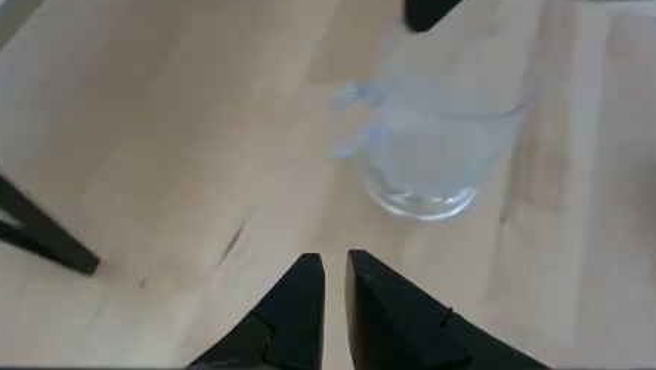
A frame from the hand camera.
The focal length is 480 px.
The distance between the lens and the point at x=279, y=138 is 30.2 cm.
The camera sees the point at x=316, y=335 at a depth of 6.9 cm.
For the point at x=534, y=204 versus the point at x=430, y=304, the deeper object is the point at x=534, y=204.
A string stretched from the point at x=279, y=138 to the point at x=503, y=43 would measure 17.8 cm.
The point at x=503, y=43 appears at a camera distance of 35.5 cm.
